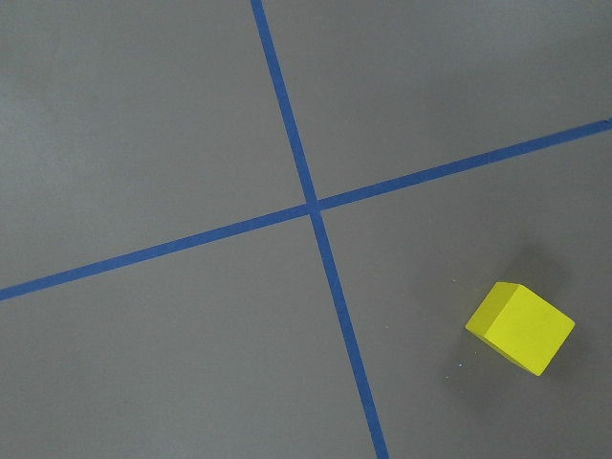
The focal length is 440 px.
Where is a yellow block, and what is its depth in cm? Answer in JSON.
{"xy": [519, 324], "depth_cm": 32.6}
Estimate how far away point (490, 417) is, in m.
0.373
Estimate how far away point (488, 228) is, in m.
0.384
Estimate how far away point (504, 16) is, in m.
0.397
